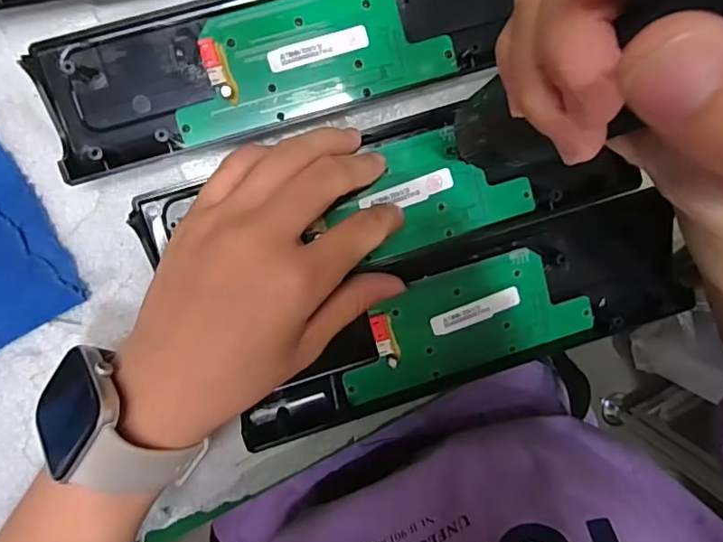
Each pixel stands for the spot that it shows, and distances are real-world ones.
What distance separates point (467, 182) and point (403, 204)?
1.40 inches

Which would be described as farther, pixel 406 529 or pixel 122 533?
pixel 406 529

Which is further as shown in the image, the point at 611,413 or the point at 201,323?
the point at 611,413

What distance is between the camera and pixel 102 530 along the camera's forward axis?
224 millimetres

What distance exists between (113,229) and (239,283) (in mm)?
109

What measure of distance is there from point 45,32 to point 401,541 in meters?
0.30

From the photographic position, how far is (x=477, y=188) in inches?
10.91

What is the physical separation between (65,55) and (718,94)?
0.886ft

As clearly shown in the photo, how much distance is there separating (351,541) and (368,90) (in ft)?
0.73

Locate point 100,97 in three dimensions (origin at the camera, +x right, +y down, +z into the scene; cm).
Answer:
(-12.5, -8.4, 26.1)

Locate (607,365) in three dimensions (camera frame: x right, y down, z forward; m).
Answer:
(0.554, 0.210, 1.210)

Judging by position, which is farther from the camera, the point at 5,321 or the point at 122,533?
the point at 5,321

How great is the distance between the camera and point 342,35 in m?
0.26

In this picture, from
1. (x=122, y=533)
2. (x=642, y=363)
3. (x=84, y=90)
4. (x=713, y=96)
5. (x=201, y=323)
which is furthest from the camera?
(x=642, y=363)

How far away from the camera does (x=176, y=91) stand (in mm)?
264

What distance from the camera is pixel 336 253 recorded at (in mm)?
212

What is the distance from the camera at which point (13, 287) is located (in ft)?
0.88

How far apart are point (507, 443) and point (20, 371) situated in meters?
0.26

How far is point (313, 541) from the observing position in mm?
281

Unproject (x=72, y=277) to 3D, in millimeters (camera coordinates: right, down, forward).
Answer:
(-143, 3, 273)

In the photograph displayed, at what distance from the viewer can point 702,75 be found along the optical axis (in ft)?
0.28

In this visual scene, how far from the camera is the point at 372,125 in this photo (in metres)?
0.28

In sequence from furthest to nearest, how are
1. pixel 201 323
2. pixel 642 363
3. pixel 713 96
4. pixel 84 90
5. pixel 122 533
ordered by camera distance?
pixel 642 363
pixel 84 90
pixel 122 533
pixel 201 323
pixel 713 96
